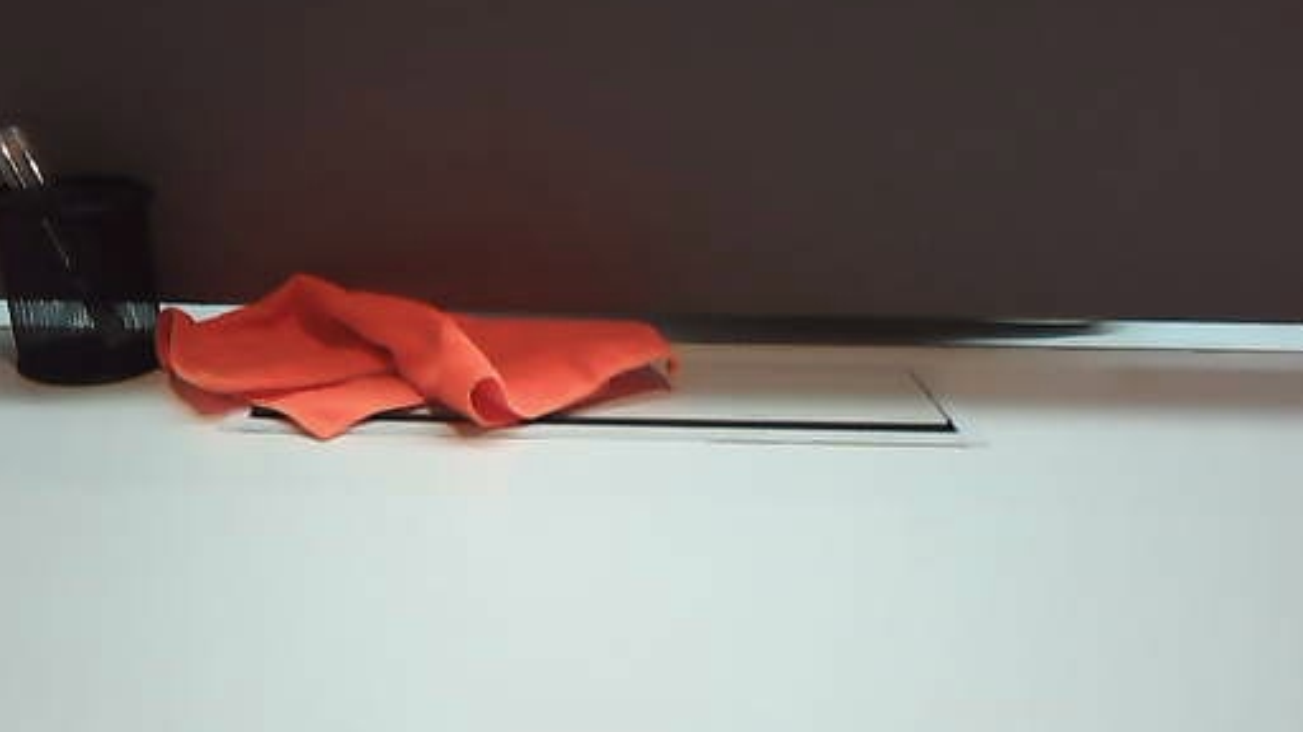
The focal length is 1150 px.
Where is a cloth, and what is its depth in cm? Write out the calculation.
Pixel: (331, 357)
Edge pixels: (159, 335), (596, 396)
Span in the image = sqrt((596 - 159)**2 + (396 - 335)**2) = 441 px
Actual span ~ 25.9 cm
Depth = focal length * actual span / span in the image = 1150 * 25.9 / 441 = 67.5 cm
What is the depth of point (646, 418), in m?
0.62
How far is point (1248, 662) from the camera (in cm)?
42.4
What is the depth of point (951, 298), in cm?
70.3
